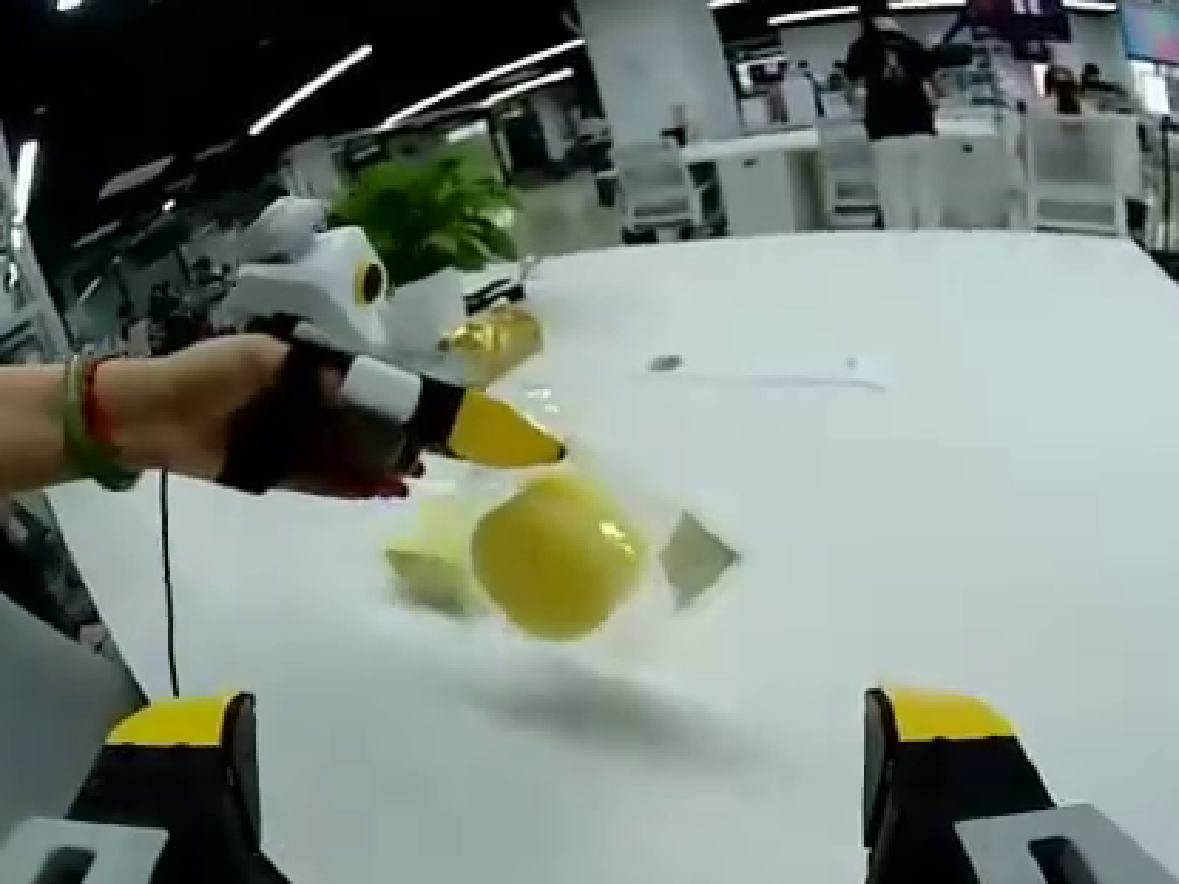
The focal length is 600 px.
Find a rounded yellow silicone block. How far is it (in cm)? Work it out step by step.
Pixel: (558, 552)
Edge pixels: (502, 611), (613, 500)
Apparent span = sqrt((613 - 502)^2 + (611 - 500)^2) = 157 px
True span: about 7.2 cm
Depth = focal length * true span / apparent span = 600 * 7.2 / 157 = 27.5 cm
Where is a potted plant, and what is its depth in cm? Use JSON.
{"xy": [430, 217], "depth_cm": 84.9}
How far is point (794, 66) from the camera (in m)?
4.720
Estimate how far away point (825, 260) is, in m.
0.868
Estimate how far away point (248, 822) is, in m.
0.071
